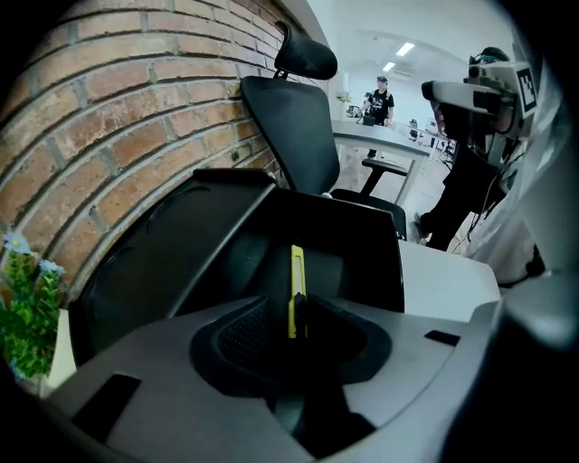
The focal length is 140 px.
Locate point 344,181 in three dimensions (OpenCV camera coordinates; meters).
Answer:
(0.652, -0.598, 1.539)

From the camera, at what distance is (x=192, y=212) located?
12.3 cm

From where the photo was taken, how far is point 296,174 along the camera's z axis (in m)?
0.47

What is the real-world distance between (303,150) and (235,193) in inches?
17.24

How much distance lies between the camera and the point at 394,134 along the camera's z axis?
2.792ft

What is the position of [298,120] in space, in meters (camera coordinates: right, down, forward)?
(0.031, -0.408, 0.425)

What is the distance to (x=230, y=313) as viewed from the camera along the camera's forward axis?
69 mm

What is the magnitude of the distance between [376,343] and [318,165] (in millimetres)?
623

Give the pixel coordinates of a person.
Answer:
(381, 95)

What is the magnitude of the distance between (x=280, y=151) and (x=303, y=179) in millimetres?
146

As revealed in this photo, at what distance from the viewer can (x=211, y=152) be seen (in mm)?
280

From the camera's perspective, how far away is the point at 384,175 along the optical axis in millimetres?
1696

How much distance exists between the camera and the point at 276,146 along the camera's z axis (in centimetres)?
37.6

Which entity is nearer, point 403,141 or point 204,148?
point 204,148

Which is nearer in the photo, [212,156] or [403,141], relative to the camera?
[212,156]

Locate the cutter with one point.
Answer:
[295, 287]

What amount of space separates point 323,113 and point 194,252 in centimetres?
76.3

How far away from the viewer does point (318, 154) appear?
1.786ft

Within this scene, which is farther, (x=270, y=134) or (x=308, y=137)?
(x=308, y=137)
